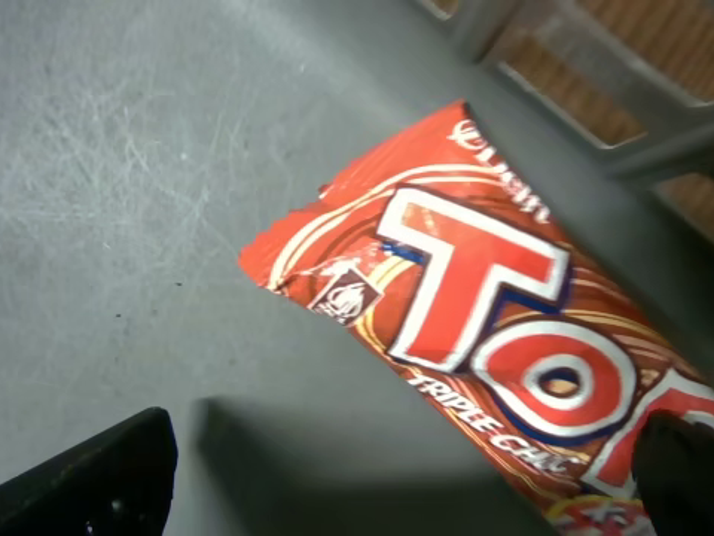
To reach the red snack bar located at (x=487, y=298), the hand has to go right.
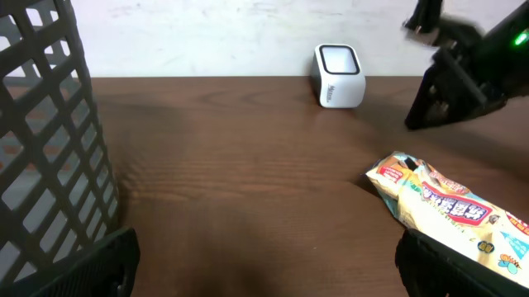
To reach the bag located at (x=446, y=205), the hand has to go right.
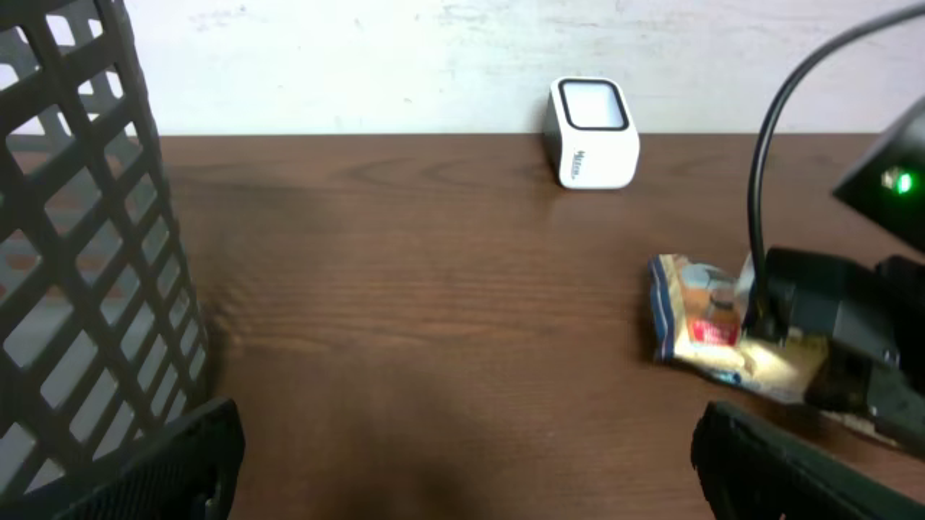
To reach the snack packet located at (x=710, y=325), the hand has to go right.
